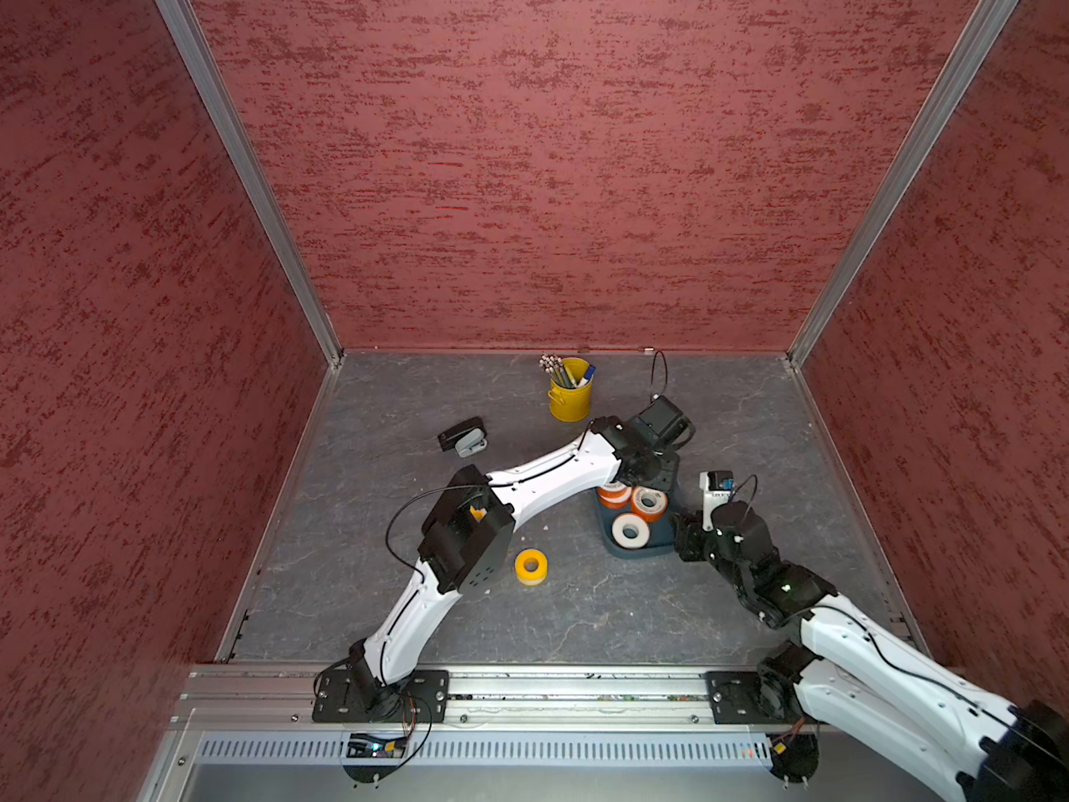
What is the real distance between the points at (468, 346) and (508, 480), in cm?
75.1
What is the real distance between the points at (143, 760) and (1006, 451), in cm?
132.4
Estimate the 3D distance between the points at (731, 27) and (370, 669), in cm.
105.5
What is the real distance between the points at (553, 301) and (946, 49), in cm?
79.0
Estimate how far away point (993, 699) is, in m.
0.45
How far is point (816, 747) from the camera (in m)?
0.72
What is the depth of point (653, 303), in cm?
115.3
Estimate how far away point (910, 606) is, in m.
0.90
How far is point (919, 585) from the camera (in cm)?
86.7
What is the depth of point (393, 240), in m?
1.02
